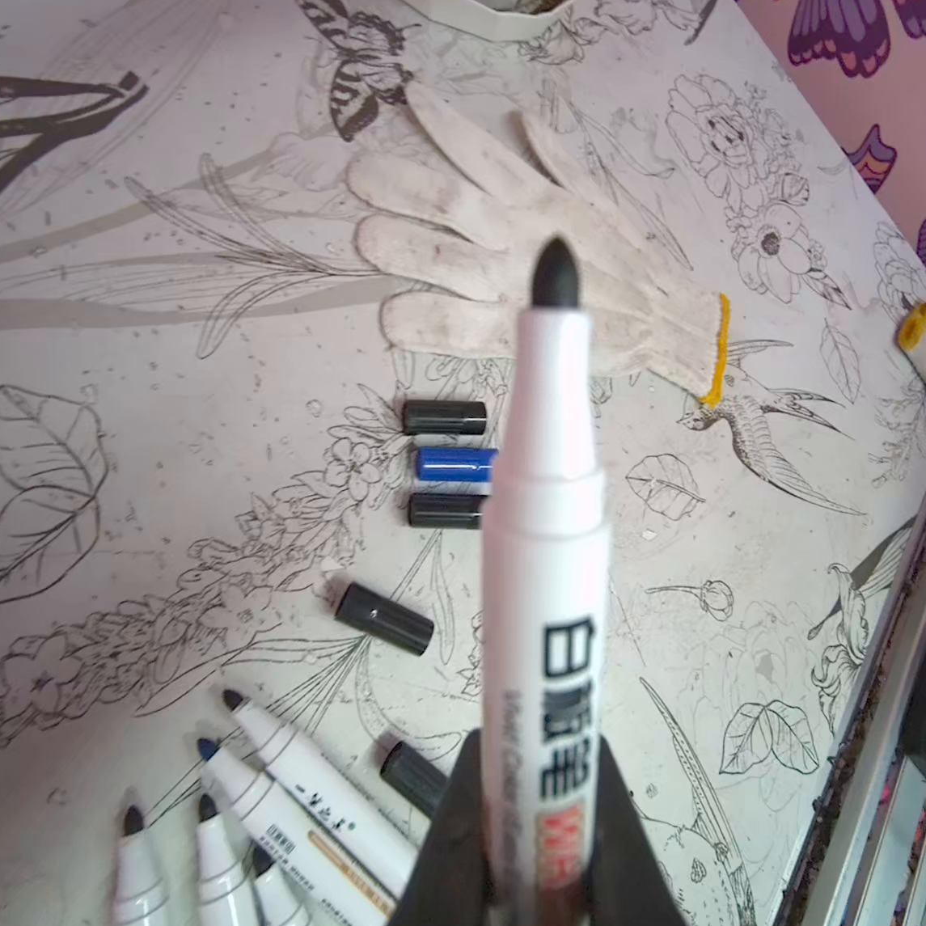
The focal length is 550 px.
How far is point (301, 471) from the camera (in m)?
0.20
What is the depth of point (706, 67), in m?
0.41
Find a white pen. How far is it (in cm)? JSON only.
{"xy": [544, 907], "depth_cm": 6.0}
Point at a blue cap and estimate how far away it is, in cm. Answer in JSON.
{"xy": [442, 463], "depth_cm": 22.1}
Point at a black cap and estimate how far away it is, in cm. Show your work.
Pixel: (366, 611)
Edges: (341, 599), (430, 637)
Span in the image = sqrt((430 - 341)^2 + (637 - 599)^2) = 97 px
True span ≈ 3.4 cm
Depth = focal length * true span / span in the image = 550 * 3.4 / 97 = 19.3 cm
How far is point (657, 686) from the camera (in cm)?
24.9
